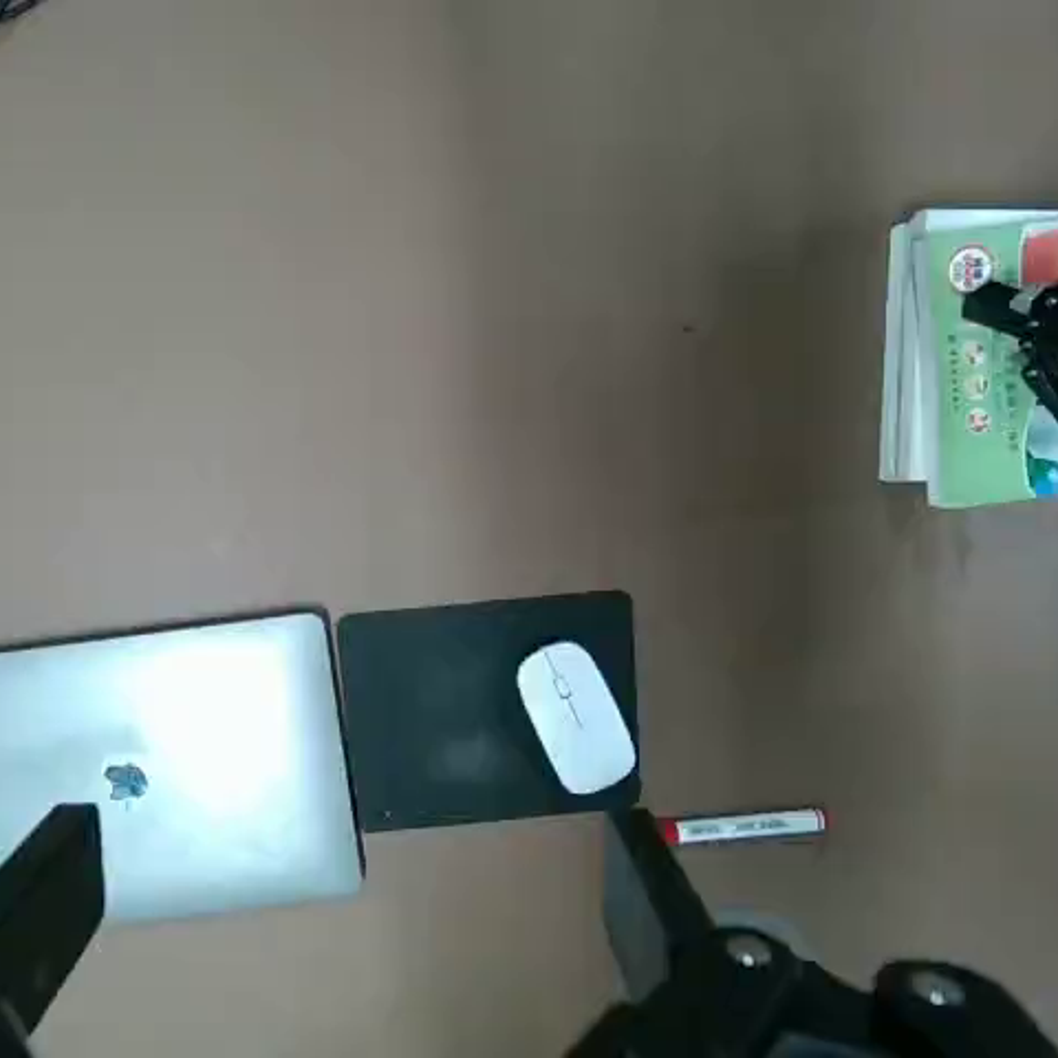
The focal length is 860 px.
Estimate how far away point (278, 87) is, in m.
0.547
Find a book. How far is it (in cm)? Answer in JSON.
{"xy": [966, 430], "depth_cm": 54.8}
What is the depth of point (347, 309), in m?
0.569
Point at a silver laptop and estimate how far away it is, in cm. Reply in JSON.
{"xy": [197, 732], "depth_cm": 59.9}
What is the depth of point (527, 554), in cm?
59.6
